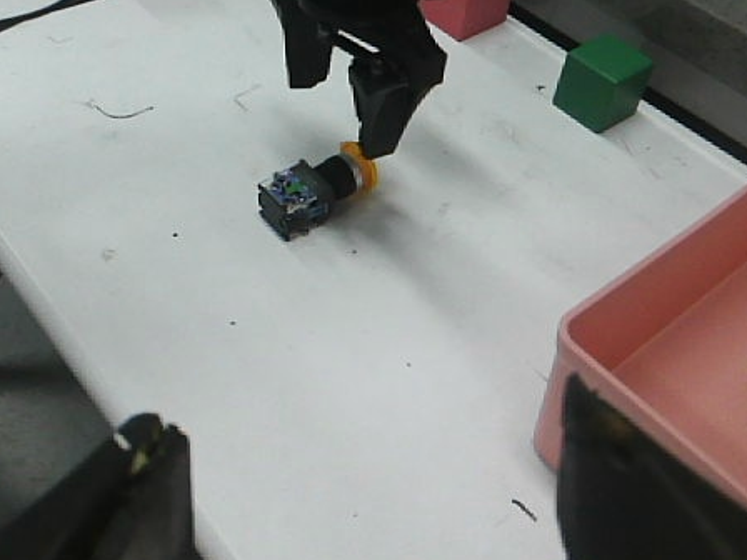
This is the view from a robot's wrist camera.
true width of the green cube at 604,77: 6.3 centimetres.
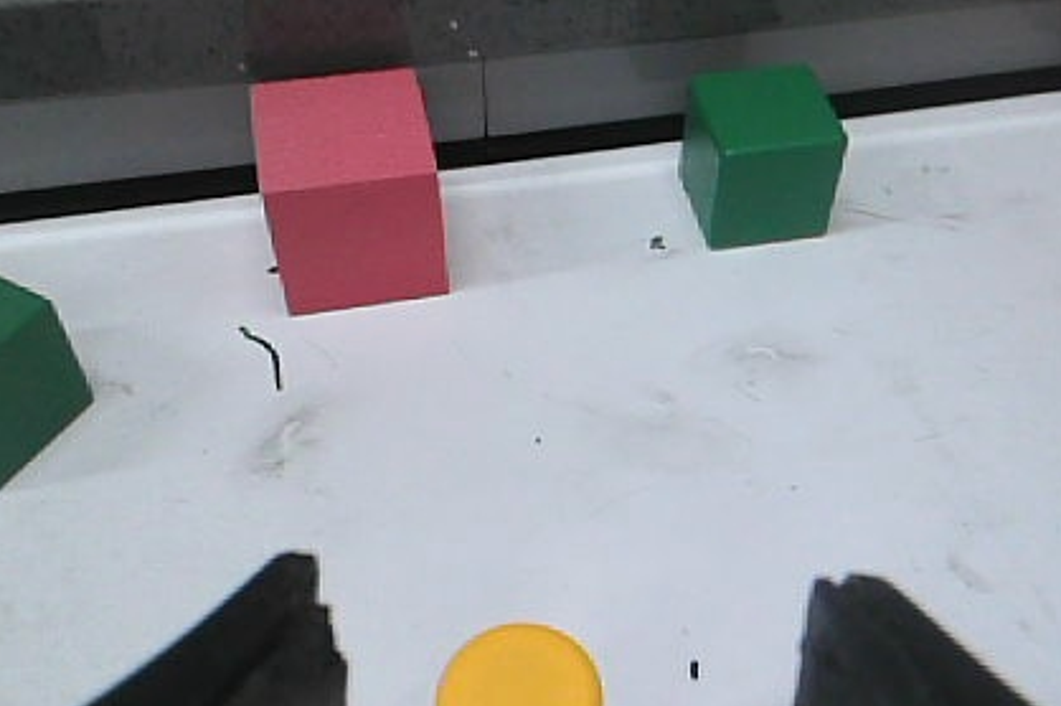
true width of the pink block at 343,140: 5.7 centimetres.
